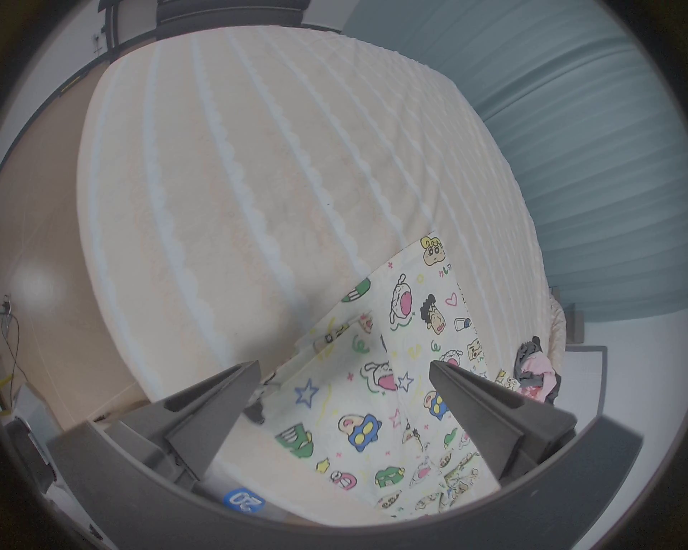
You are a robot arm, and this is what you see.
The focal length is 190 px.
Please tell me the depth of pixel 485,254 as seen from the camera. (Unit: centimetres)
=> ~34.6 centimetres
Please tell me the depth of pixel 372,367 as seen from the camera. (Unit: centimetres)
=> ~17.3 centimetres
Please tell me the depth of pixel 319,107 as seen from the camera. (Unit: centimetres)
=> ~20.9 centimetres
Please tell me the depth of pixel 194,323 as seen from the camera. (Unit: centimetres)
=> ~12.1 centimetres
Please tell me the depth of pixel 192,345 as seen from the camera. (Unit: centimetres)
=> ~11.7 centimetres
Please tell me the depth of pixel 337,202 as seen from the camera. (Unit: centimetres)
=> ~19.7 centimetres
